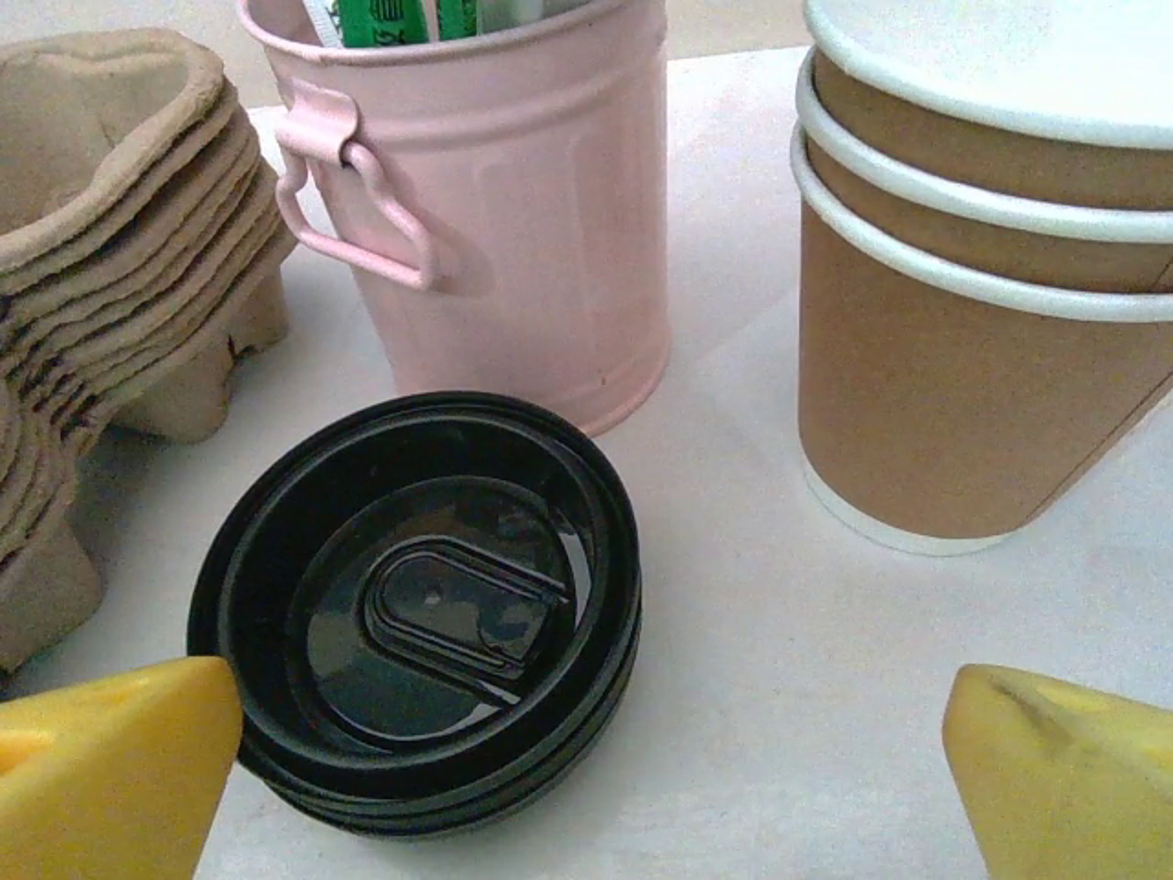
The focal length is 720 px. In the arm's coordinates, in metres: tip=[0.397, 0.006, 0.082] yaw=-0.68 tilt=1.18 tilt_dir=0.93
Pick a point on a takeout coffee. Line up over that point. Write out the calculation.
Takeout coffee: at (433, 615)
Spot straight below the gripper: (621, 827)
Error right in the picture ≈ -0.038 m
Error up in the picture ≈ 0.036 m
Picture right, in the arm's axes = (cos(yaw), sin(yaw)) = (cos(-0.68), sin(-0.68)) = (0.778, -0.629)
Picture up, in the arm's axes = (-sin(yaw), cos(yaw)) = (0.629, 0.778)
Move = error right × picture right + error up × picture up = -0.038 × (0.778, -0.629) + 0.036 × (0.629, 0.778) = (-0.007, 0.052) m
Target = tip + move = (0.397, 0.006) + (-0.007, 0.052) = (0.390, 0.058) m
Length of the move = √((-0.007)² + 0.052²) = 0.052 m
Lined up to begin with (within 0.02 m)? 0.052 ≥ 0.02, so no
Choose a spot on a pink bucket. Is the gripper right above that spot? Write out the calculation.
Pink bucket: at (497, 220)
Spot straight below the gripper: (621, 827)
Error right in the picture ≈ -0.020 m
Error up in the picture ≈ 0.097 m
Picture right, in the arm's axes = (cos(yaw), sin(yaw)) = (cos(-0.68), sin(-0.68)) = (0.778, -0.629)
Picture up, in the arm's axes = (-sin(yaw), cos(yaw)) = (0.629, 0.778)
Move = error right × picture right + error up × picture up = -0.020 × (0.778, -0.629) + 0.097 × (0.629, 0.778) = (0.045, 0.088) m
Target = tip + move = (0.397, 0.006) + (0.045, 0.088) = (0.442, 0.094) m
Length of the move = √(0.045² + 0.088²) = 0.099 m
Lined up (within 0.02 m)? 0.099 ≥ 0.02, so no
